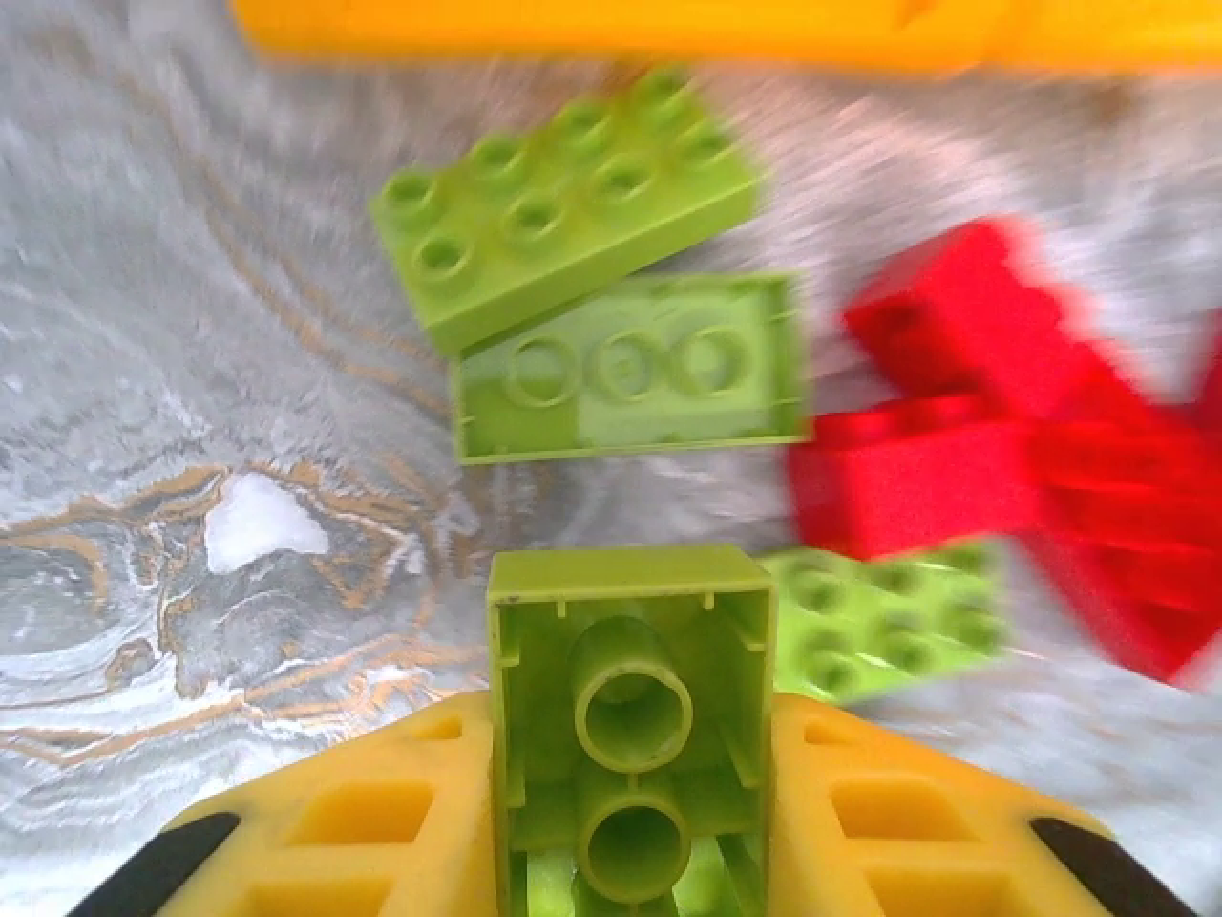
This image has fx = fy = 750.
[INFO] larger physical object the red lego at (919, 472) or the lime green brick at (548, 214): The lime green brick.
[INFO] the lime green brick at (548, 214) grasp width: 0.030 m.
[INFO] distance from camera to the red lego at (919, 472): 0.125 m.
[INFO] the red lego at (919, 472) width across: 0.025 m.
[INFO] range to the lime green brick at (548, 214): 0.126 m.
